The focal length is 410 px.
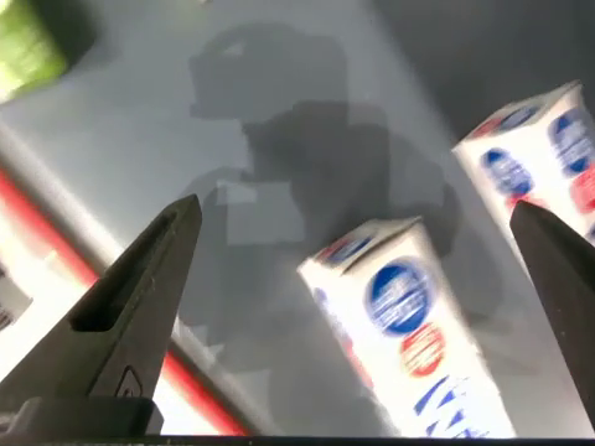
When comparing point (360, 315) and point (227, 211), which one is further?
point (227, 211)

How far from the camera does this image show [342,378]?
0.641 ft

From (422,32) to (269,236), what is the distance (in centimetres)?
12.7

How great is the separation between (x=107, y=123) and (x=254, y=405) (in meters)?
0.132

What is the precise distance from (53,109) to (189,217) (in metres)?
0.079

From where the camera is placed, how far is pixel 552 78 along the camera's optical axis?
8.89 inches

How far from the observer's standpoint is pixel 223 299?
17.6 cm

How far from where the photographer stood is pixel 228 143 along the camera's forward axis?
0.568 feet

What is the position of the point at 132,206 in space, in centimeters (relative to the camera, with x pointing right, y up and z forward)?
(-6.5, 0.6, 16.5)

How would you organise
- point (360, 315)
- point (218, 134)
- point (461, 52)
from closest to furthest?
1. point (360, 315)
2. point (218, 134)
3. point (461, 52)

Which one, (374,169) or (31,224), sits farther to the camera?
(374,169)

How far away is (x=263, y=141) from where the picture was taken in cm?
17.7

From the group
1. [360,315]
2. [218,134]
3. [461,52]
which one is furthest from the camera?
[461,52]

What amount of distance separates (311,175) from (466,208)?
0.087 m

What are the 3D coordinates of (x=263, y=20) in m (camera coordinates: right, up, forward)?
(-0.014, 0.087, 0.175)

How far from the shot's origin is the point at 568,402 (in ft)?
0.784

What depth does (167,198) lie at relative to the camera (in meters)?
0.168

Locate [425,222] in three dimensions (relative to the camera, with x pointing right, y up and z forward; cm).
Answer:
(6.5, 0.0, 20.1)

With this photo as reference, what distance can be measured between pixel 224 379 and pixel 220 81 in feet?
0.414

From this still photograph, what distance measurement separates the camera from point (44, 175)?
15.6 cm

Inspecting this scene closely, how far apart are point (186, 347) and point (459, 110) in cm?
17.4

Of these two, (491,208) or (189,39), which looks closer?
(189,39)

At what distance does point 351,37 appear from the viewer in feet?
0.614
